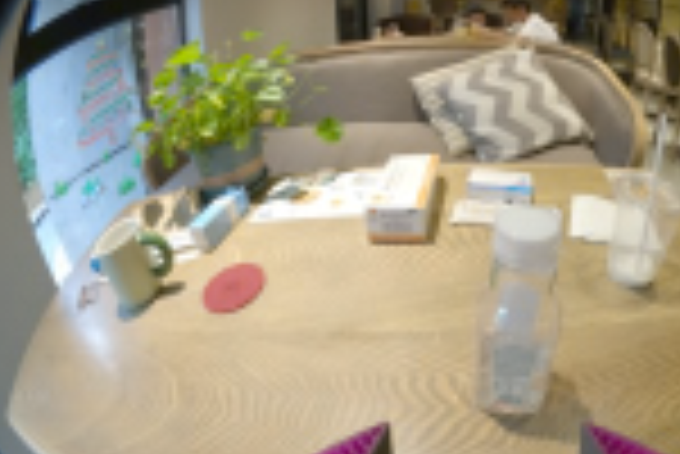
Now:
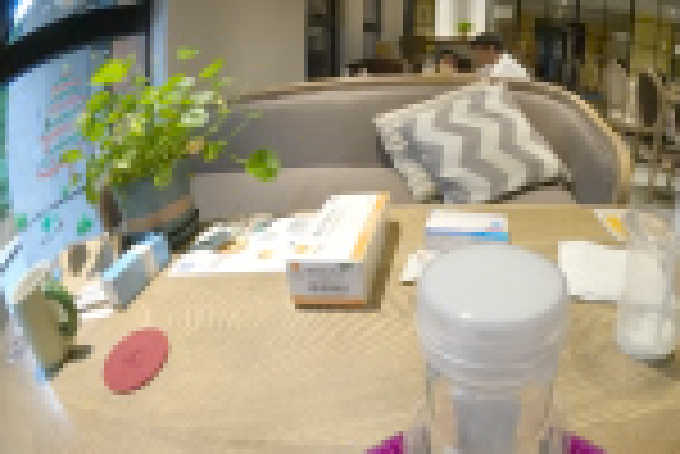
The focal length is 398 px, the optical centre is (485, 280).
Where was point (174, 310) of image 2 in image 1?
[264, 248]
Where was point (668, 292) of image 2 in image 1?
[647, 236]
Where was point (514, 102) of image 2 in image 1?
[542, 65]
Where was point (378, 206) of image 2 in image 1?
[432, 165]
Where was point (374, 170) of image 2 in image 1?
[411, 125]
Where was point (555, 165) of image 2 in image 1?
[578, 125]
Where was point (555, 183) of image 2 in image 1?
[579, 142]
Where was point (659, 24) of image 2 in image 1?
out of view
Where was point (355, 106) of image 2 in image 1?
[392, 67]
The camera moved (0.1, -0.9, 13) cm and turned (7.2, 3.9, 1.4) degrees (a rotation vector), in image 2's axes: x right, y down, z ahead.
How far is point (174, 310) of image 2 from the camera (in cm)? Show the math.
In image 1: (264, 248)
Lens distortion: too large to triangulate
Depth by eye ≈ 32.1 cm
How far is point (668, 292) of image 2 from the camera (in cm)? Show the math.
In image 1: (647, 236)
Lens distortion: too large to triangulate
Depth by eye ≈ 27.5 cm
